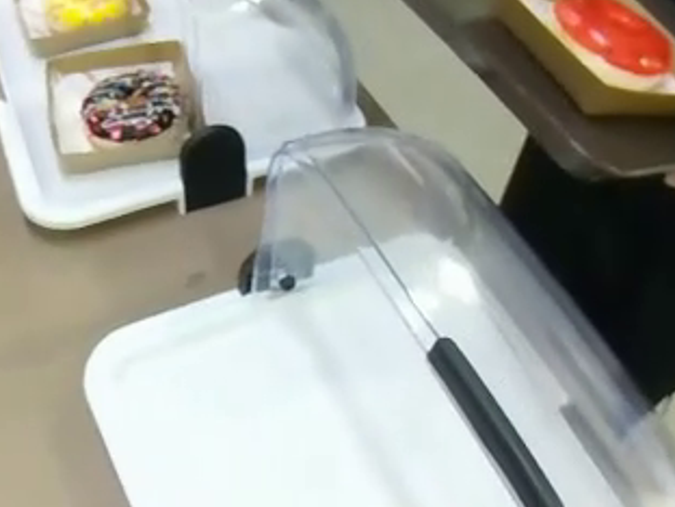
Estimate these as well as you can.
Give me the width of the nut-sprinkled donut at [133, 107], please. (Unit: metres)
0.084
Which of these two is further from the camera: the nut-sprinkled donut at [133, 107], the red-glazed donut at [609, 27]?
nut-sprinkled donut
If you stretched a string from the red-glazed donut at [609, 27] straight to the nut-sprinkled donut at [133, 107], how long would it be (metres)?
0.391
